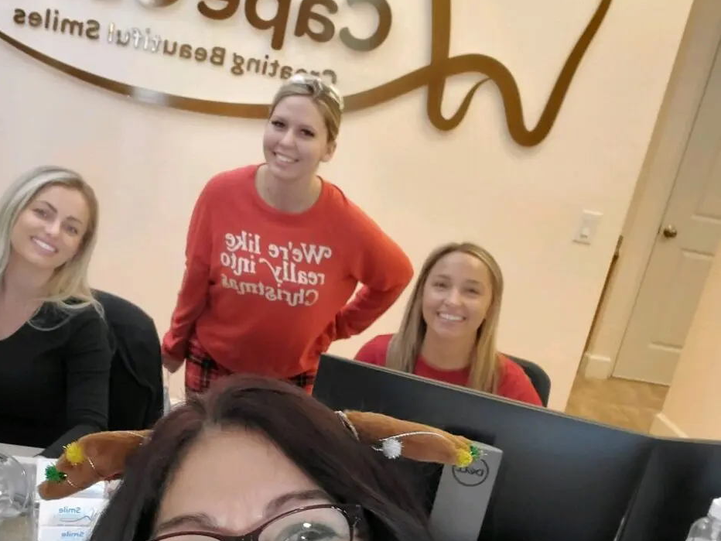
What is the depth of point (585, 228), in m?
3.094
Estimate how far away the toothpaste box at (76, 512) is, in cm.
102.4
